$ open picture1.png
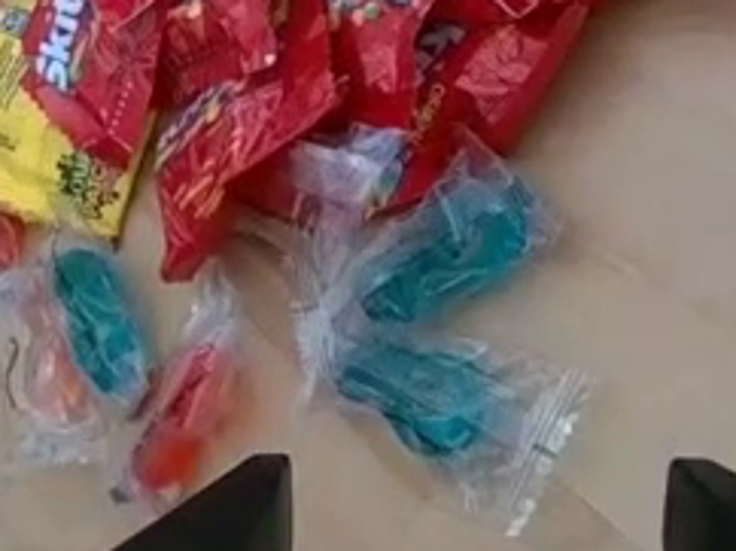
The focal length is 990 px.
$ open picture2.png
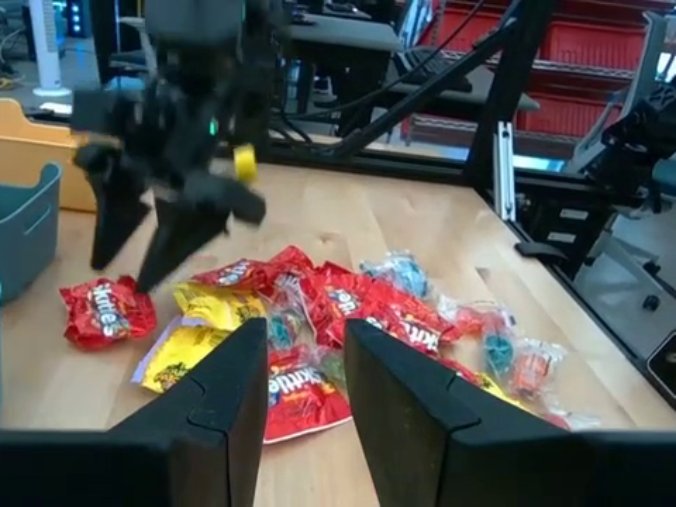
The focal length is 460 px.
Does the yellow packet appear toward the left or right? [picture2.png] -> left
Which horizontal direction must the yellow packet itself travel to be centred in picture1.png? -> right
